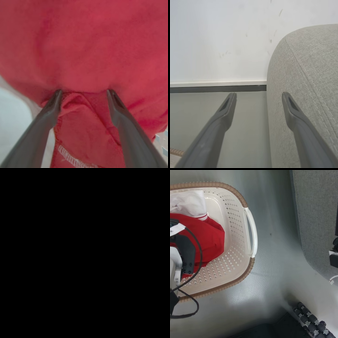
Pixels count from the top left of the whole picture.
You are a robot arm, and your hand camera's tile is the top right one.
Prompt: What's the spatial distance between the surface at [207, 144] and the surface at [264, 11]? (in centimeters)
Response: Roughly 43.1 cm.

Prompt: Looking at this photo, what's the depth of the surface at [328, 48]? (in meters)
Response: Roughly 0.154 m.

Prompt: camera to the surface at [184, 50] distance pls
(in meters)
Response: Roughly 0.498 m.

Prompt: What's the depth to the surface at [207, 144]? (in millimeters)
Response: Roughly 61 mm.

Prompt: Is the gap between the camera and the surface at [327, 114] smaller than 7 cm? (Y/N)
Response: N.

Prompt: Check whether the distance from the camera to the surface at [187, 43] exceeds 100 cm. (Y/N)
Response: N.

